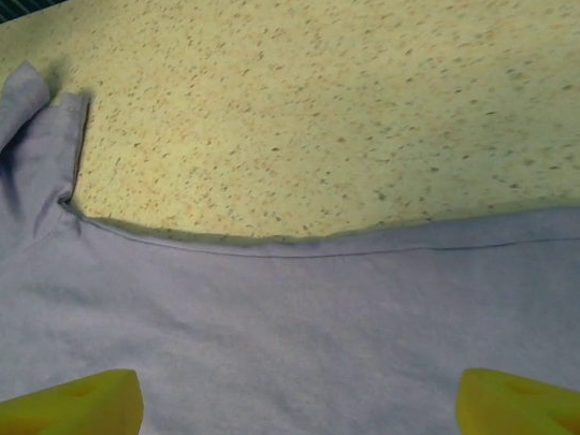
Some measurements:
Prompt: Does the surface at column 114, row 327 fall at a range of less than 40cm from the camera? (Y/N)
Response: Y.

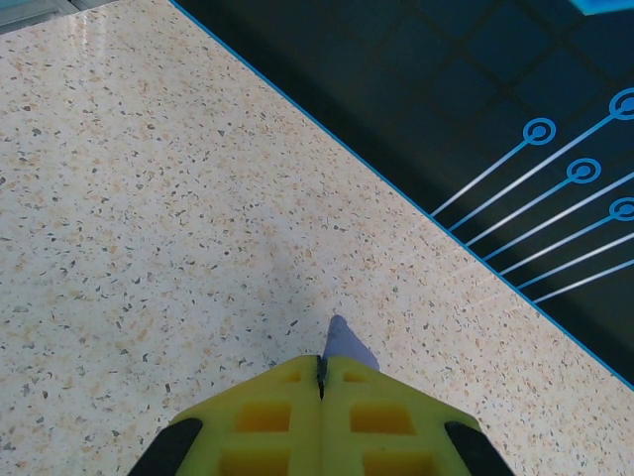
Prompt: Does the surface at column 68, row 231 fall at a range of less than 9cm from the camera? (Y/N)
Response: N.

